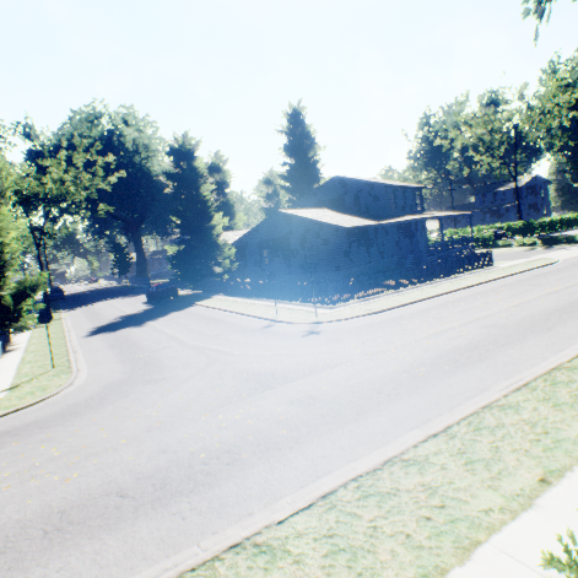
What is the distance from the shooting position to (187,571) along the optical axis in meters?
4.95

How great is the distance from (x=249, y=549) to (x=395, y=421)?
3.96 metres

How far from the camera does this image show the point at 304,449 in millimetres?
7490

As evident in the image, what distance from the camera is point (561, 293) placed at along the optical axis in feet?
56.4

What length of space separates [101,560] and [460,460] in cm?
529

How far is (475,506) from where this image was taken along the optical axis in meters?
5.32

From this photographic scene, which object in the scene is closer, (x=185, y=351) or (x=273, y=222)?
(x=185, y=351)

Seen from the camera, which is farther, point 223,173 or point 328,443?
point 223,173

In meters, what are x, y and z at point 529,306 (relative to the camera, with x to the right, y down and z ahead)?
(9.64, 0.64, 15.80)

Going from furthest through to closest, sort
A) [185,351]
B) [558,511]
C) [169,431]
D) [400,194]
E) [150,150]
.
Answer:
[150,150] > [400,194] > [185,351] > [169,431] > [558,511]

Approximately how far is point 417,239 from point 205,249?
76.9 feet

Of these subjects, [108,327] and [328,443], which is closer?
[328,443]

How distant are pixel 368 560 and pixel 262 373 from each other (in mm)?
7570

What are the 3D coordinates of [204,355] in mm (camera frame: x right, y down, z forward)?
(-3210, 2453, 15124)

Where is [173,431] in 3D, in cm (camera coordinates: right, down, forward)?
(-256, 312, 899)

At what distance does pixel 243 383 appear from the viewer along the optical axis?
11440mm

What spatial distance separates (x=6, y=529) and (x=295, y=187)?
2320 inches

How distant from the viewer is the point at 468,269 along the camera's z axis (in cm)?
2756

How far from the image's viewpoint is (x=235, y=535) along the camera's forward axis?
542 centimetres

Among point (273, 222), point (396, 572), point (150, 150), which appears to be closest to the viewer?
point (396, 572)

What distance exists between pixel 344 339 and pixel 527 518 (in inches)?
383

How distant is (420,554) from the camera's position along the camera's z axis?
4711 mm

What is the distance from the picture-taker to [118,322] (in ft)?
89.0
